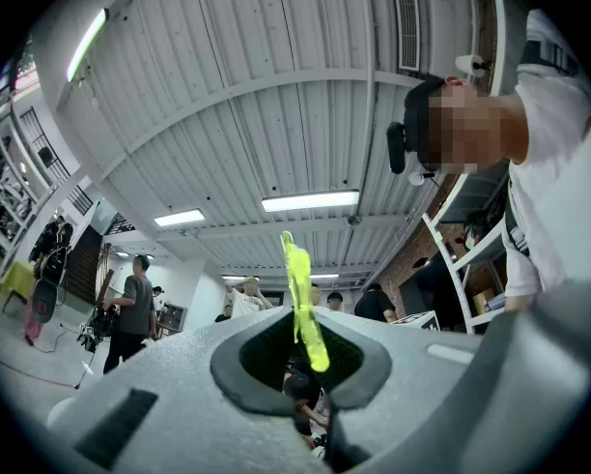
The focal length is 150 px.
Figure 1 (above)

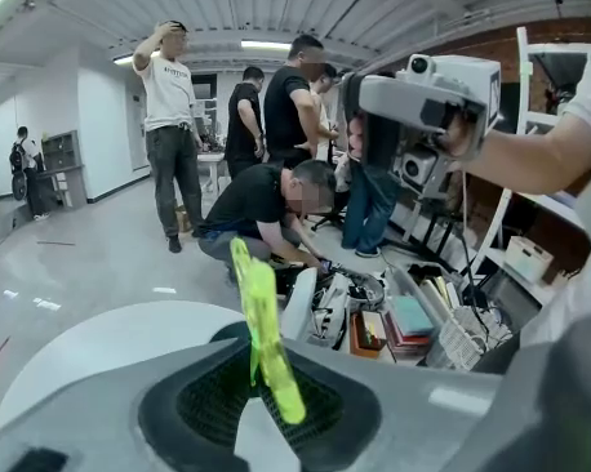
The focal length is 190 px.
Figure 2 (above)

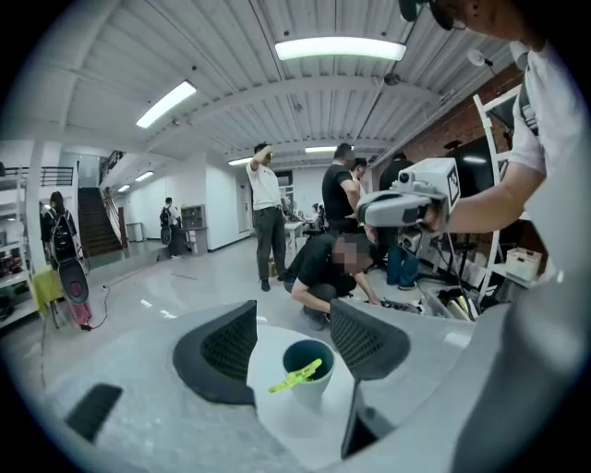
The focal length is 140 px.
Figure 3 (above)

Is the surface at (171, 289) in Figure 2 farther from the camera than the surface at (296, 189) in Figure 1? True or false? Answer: false
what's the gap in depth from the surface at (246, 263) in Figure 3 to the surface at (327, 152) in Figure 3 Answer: 4 feet
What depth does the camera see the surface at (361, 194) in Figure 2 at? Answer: 7 feet
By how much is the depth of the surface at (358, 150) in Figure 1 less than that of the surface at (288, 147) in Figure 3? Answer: 6 feet
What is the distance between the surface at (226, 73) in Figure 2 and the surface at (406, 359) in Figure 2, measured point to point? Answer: 19 feet
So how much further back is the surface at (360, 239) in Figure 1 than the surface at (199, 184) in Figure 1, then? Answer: 4 feet
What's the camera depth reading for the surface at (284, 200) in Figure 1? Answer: 6 feet
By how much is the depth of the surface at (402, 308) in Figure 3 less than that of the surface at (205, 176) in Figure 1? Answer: 3 feet
